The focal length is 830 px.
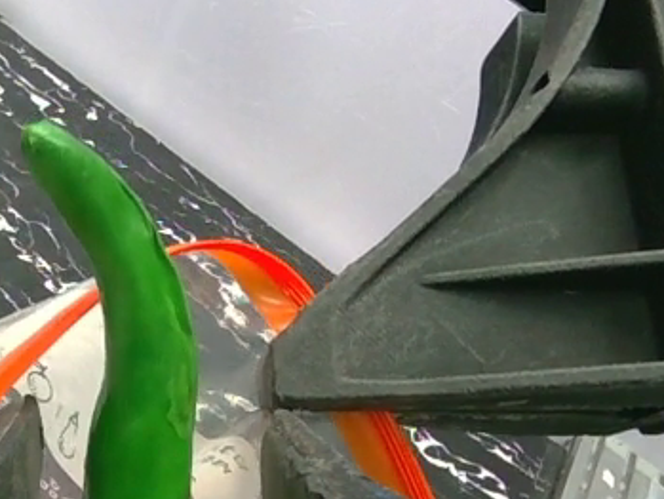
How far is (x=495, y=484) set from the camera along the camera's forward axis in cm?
60.5

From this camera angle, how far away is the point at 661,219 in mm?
171

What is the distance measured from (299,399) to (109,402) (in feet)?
0.130

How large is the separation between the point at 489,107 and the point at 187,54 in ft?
1.960

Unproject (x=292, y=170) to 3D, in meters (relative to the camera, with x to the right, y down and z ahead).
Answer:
(-0.039, -0.070, 0.759)

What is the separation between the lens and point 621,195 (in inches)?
7.00

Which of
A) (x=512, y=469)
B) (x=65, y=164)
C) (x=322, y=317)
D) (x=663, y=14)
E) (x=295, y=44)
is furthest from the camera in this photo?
(x=295, y=44)

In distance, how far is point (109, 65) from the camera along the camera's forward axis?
0.802m

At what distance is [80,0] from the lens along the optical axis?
796mm

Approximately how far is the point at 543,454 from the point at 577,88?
1.791 ft

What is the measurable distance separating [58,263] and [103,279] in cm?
44.7

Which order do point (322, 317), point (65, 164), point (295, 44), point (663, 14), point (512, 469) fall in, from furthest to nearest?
point (295, 44) > point (512, 469) > point (663, 14) > point (322, 317) > point (65, 164)

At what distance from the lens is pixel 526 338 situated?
0.533 feet

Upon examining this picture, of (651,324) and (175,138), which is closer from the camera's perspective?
(651,324)

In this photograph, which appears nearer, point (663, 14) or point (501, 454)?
point (663, 14)

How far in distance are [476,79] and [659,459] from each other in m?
0.348

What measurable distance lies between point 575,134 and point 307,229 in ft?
1.892

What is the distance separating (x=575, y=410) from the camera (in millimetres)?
168

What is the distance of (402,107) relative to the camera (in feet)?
2.313

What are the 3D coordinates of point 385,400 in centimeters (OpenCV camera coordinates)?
(0.9, 2.8, 15.3)

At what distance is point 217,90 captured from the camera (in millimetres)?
764

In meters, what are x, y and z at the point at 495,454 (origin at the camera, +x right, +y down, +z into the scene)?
(0.118, 0.153, 0.637)

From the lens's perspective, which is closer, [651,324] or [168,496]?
[168,496]
